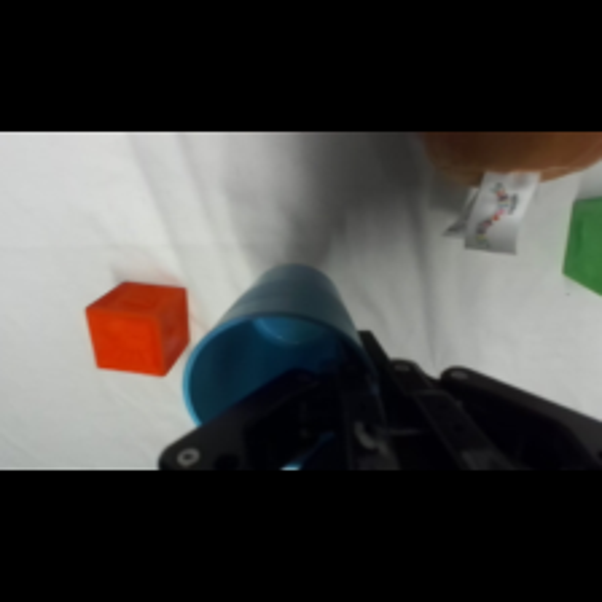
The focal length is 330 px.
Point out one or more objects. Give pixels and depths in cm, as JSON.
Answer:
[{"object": "blue cup", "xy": [275, 348], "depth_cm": 19.6}, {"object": "cube", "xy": [138, 326], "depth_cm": 24.1}]

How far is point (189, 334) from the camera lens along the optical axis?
0.974 feet

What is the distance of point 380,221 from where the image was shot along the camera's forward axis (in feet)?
0.791

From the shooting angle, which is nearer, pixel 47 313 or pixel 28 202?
pixel 28 202

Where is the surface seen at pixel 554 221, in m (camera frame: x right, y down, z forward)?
(0.180, -0.060, 0.231)

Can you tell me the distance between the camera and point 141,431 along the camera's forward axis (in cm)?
35.6

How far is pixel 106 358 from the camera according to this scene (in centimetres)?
25.4

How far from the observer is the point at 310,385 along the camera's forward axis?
0.109 meters

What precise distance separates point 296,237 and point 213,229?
2.58 inches

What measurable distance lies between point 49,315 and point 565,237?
435 millimetres

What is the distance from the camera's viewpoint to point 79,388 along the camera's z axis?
1.106ft

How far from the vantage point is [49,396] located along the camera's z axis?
1.132ft

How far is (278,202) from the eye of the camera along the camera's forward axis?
24.1cm

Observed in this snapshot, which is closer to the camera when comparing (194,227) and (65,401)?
(194,227)

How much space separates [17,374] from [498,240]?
44.3cm

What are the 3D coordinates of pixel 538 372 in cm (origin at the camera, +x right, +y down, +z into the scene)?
(20.5, 5.8, 28.2)

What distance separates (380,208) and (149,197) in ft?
0.573

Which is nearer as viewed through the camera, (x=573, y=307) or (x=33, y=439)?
(x=573, y=307)
